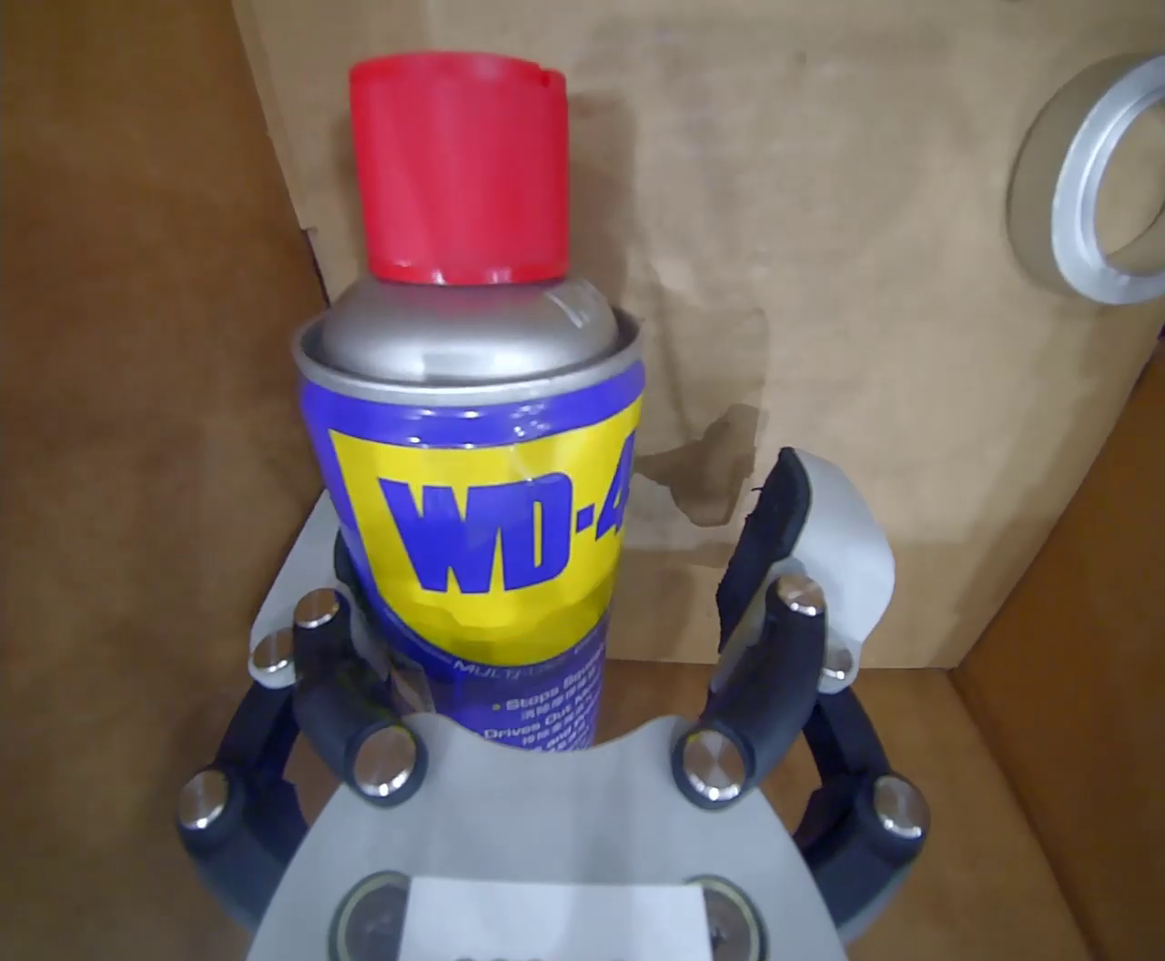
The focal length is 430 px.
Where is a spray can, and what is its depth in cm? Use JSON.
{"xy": [471, 391], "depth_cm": 5.5}
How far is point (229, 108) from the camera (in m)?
0.081
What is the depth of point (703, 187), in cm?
8.8
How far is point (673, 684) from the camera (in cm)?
18.6
